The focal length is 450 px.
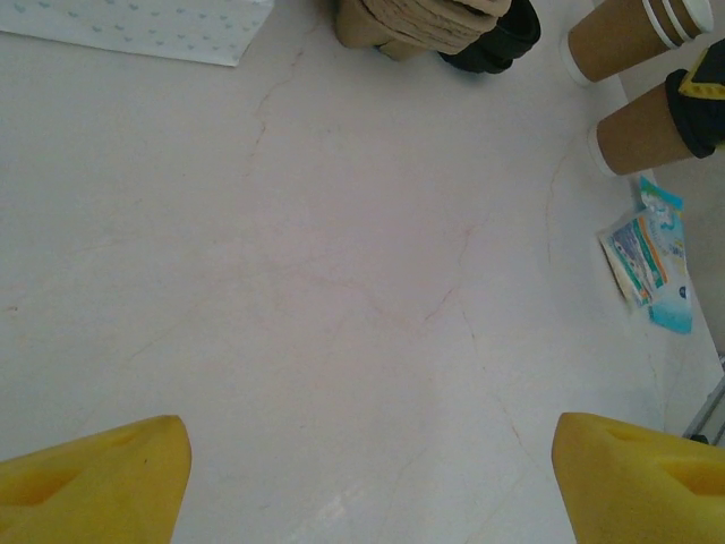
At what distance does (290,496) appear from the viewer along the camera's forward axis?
207 millimetres

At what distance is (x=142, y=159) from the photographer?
20.2 cm

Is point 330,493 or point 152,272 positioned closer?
point 152,272

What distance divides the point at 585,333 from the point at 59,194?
0.394 metres

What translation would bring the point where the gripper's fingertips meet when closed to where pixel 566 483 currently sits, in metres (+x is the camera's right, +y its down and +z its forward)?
(0.039, 0.008, -0.005)

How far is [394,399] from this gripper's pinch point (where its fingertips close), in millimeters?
167

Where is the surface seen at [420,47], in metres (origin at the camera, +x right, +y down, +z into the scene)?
(0.039, -0.154, 0.303)

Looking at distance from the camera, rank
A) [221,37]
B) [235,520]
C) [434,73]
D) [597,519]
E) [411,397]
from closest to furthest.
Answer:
[597,519] → [235,520] → [221,37] → [411,397] → [434,73]

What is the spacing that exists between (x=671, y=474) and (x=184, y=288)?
18.5 cm

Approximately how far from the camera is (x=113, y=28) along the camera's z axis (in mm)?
190

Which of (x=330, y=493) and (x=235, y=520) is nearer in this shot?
(x=235, y=520)

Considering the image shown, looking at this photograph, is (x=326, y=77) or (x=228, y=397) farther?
(x=326, y=77)

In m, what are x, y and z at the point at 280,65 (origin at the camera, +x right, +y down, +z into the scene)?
(-0.049, -0.121, 0.260)

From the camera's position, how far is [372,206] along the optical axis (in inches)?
10.93

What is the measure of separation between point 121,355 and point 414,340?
16.0 cm

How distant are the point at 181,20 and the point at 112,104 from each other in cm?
4.9

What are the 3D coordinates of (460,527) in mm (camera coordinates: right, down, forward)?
(58, 152, 262)

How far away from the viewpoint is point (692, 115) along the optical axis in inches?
15.02

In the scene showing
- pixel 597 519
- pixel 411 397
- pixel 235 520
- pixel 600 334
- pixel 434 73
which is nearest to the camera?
pixel 597 519

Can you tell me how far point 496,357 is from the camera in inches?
12.42

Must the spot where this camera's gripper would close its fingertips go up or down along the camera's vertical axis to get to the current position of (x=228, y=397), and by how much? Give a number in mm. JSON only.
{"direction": "down", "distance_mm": 22}

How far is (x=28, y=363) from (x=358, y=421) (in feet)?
0.491

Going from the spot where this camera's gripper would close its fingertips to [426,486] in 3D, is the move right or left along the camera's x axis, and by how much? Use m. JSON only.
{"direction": "right", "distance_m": 0.035}

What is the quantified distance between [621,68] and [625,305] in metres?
0.255

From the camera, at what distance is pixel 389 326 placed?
26.4 centimetres

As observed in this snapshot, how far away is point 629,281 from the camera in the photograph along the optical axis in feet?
1.439

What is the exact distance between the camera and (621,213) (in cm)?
49.2
